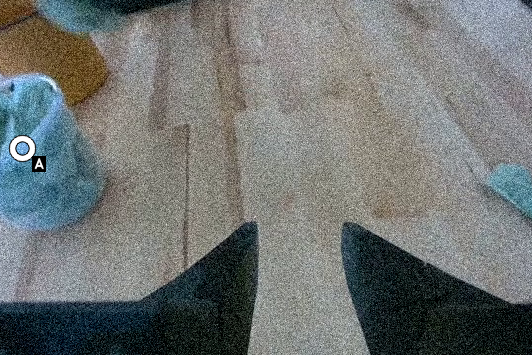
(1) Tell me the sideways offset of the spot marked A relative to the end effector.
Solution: left by 6.4 inches
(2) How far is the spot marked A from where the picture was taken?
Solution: 7.6 inches
